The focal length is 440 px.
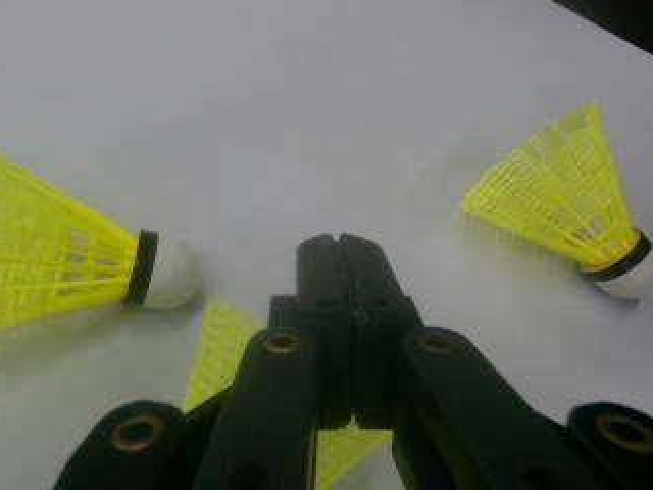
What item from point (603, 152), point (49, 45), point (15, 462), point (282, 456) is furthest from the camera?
point (49, 45)

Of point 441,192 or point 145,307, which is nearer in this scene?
point 145,307

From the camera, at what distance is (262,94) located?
229 mm

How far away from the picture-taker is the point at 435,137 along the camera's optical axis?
24.3 centimetres

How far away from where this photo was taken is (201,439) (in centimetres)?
6.0

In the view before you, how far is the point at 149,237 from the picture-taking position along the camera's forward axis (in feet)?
0.47

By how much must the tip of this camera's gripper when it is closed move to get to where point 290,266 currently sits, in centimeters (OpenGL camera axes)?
(-1.5, -0.1, -6.6)

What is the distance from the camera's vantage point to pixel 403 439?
0.240ft

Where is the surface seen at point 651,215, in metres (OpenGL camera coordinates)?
(0.174, 0.016, -0.250)

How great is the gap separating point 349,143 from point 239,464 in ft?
0.64

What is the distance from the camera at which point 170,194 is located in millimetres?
184

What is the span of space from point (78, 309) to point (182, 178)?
70mm

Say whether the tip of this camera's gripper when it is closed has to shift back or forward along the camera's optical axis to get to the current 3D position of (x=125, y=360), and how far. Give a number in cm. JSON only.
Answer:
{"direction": "forward", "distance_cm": 3.1}

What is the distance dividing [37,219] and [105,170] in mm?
69

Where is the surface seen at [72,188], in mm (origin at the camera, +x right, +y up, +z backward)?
(-104, 23, -174)

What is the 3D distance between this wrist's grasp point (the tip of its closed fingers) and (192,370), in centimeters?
6.8

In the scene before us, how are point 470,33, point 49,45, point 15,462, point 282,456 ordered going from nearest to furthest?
point 282,456
point 15,462
point 49,45
point 470,33

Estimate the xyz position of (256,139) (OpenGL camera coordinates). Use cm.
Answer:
(-3.4, 5.1, -21.1)

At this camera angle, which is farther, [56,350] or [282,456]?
[56,350]

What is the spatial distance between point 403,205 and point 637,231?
0.10 m

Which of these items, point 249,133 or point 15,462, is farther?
point 249,133

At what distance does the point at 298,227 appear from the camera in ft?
0.63

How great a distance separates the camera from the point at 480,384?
6.2 cm

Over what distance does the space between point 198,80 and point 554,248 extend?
187 mm

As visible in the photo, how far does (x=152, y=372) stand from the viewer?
0.14m

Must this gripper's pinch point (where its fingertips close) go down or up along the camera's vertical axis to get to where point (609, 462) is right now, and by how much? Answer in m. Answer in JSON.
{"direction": "down", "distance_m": 0.018}

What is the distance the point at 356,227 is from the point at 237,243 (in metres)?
0.05
